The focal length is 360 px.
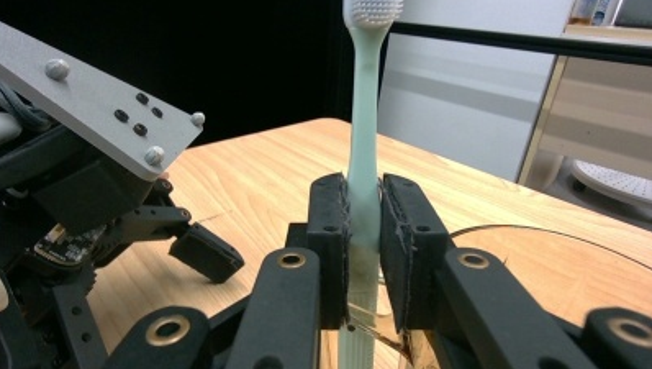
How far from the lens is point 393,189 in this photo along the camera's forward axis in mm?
96

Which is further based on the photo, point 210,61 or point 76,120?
point 210,61

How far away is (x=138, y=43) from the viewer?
112.2 cm

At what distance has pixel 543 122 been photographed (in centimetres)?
127.2

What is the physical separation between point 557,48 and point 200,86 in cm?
114.6

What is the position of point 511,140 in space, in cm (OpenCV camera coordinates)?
(72.0, -17.1, 135.9)

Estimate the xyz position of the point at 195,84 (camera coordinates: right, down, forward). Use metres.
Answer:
(-0.476, -0.366, 1.305)

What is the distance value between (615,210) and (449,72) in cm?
98.5

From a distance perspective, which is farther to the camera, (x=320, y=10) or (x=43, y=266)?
(x=320, y=10)

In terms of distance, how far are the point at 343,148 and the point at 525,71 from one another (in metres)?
1.13

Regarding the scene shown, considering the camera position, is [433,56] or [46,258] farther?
[433,56]

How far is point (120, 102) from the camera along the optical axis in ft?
0.40

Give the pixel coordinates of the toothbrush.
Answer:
(362, 150)

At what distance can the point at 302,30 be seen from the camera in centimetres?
147.7

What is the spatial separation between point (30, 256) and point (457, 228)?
0.28m

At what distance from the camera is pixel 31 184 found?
118mm

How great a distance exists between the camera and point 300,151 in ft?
1.41

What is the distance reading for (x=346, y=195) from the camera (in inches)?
3.82
